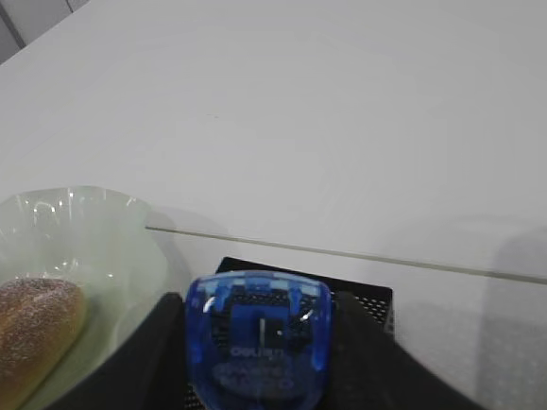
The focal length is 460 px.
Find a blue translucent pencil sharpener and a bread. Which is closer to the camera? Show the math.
Blue translucent pencil sharpener: at (258, 325), depth ~ 10.7 cm
Bread: at (16, 328), depth ~ 26.4 cm
Depths: 10.7 < 26.4
Closer: blue translucent pencil sharpener
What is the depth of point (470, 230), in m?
0.312
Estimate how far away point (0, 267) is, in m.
0.360
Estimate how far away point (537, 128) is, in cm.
36.7
